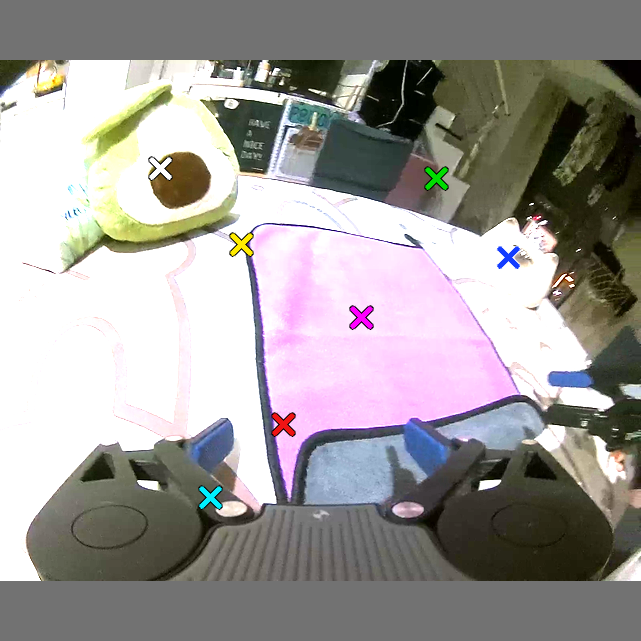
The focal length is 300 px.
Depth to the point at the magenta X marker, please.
Around 28.3 centimetres
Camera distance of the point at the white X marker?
Around 21.8 centimetres
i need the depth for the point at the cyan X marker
Around 6.5 centimetres
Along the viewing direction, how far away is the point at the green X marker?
Around 192.7 centimetres
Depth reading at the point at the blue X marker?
Around 45.1 centimetres
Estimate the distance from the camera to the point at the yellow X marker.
Around 31.1 centimetres
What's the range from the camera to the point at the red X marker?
Around 18.8 centimetres
